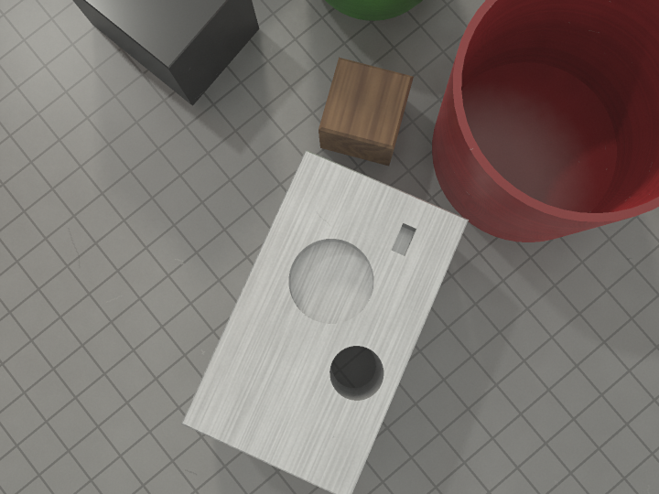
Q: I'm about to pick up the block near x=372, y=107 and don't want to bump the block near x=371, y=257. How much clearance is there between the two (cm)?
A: 1.6 cm
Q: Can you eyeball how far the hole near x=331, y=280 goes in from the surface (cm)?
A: 0.9 cm
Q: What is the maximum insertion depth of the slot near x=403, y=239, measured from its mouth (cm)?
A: 0.8 cm
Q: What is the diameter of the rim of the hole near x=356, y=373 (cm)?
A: 2.0 cm
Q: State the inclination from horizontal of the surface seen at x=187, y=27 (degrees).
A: 0°
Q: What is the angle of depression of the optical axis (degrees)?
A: 83°
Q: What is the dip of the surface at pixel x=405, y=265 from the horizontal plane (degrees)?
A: 0°
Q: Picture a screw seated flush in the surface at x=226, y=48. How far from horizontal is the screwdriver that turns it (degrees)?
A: 0°
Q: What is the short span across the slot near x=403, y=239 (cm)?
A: 0.6 cm
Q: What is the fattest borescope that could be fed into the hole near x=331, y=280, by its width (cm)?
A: 3.2 cm
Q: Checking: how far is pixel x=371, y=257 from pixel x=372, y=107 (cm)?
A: 7.1 cm
